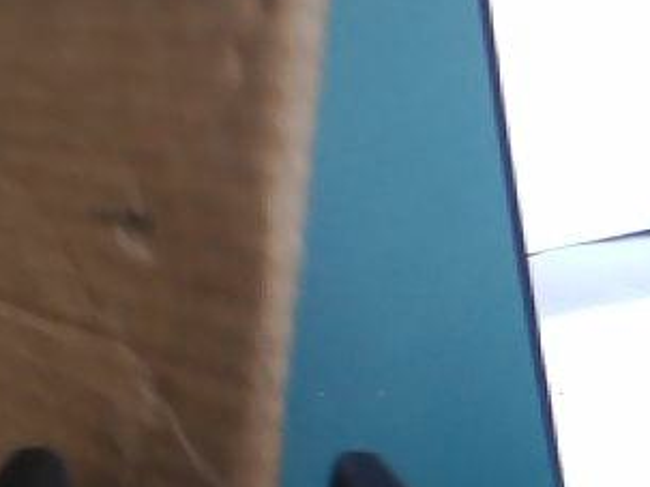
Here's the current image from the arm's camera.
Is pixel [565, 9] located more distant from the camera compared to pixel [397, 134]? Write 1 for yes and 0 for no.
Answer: 1
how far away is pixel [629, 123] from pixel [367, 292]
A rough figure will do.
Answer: 8 cm.
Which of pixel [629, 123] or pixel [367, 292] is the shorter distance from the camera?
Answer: Pixel [367, 292].
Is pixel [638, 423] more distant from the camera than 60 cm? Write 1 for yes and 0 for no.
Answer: 0
